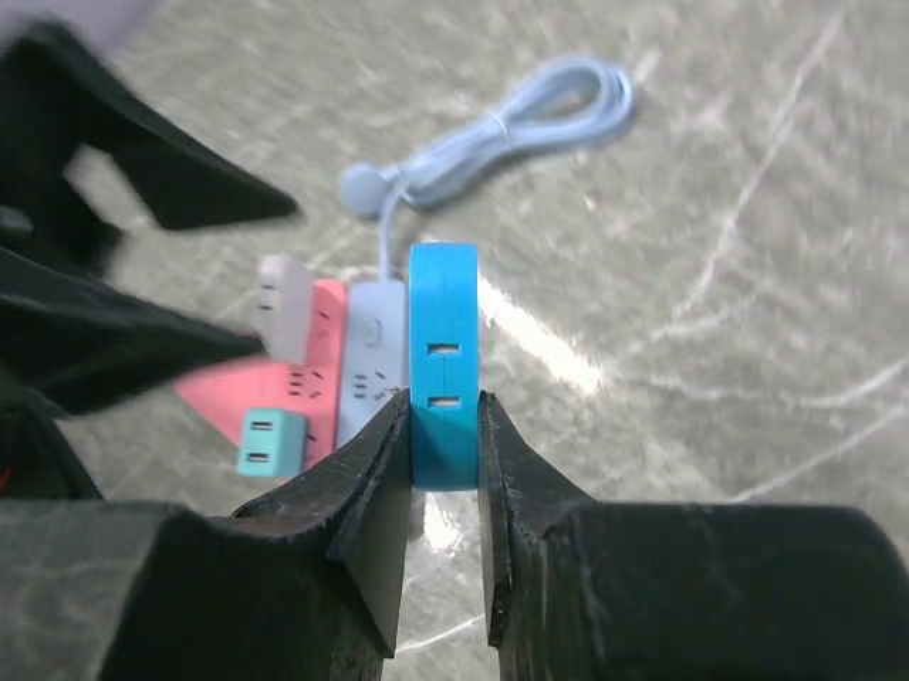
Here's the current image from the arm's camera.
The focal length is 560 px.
If a pointer moved straight across the picture from left to right, would it pass the blue two-prong plug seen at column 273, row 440 before the pale blue power strip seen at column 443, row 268? -> Yes.
If a robot used the blue two-prong plug's position as its estimate of where the pale blue power strip is, which way would that estimate be off in the image, right or left? -> Left.
Suppose one were moved onto the camera's line of sight to the other, both keeping their distances. Which of the blue two-prong plug or the pale blue power strip would do the blocking? -> The pale blue power strip.
With only the camera's flash lighting them and equally reflective surfaces, which should I tell someone will look dimmer, the blue two-prong plug or the pale blue power strip? -> The blue two-prong plug.
